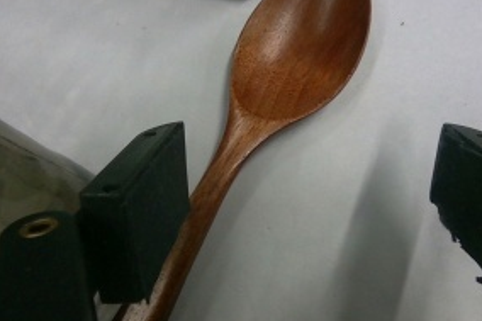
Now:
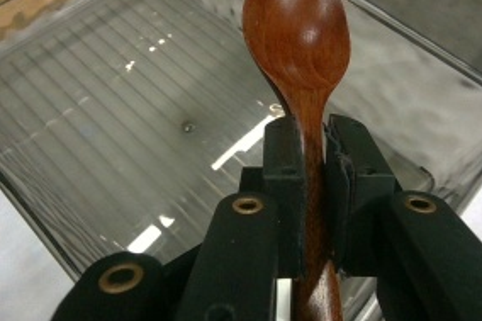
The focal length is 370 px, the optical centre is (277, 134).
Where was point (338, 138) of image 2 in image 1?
on the gripper
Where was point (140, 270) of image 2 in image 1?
on the gripper
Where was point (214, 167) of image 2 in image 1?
out of view
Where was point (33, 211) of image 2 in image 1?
out of view
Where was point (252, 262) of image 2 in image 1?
on the gripper
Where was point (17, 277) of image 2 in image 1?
out of view
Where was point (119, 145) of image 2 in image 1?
out of view
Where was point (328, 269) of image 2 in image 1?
on the gripper
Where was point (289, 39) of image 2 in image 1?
moved
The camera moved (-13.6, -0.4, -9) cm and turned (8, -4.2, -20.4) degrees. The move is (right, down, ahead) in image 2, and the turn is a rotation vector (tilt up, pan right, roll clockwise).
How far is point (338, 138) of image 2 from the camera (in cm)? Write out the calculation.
In image 1: it moves with the camera, so can't triangulate
Estimated depth ≈ 8.8 cm
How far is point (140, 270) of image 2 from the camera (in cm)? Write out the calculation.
In image 1: it moves with the camera, so can't triangulate
Estimated depth ≈ 6.0 cm
